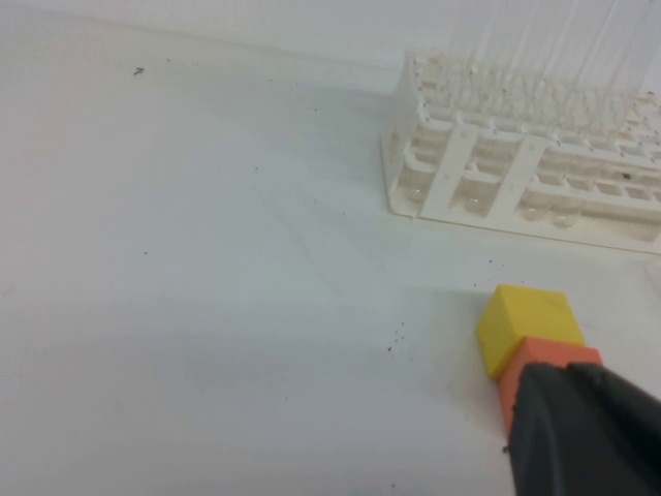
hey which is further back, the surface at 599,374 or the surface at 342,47 the surface at 342,47
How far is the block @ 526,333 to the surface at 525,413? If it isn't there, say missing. approximately 17.3 cm
